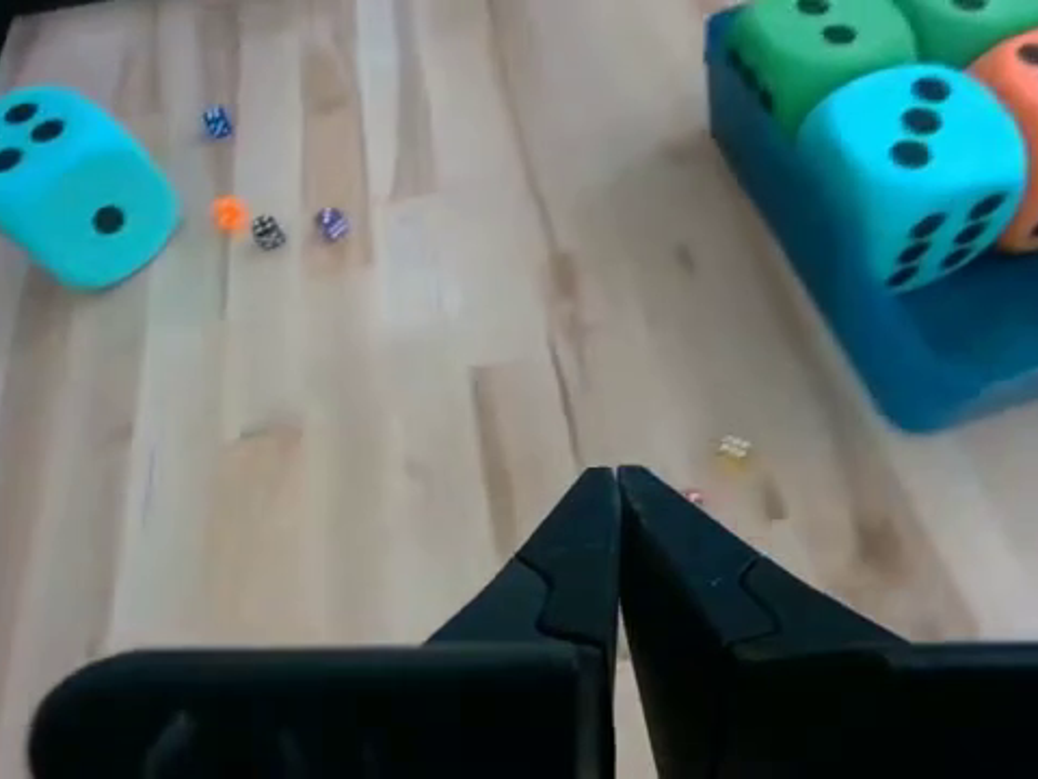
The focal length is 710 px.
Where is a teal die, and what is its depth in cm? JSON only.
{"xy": [42, 161], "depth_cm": 35.3}
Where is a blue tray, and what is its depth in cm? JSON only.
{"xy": [976, 345], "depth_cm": 34.9}
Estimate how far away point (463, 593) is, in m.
0.31
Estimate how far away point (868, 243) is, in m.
0.32
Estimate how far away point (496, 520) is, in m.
0.33
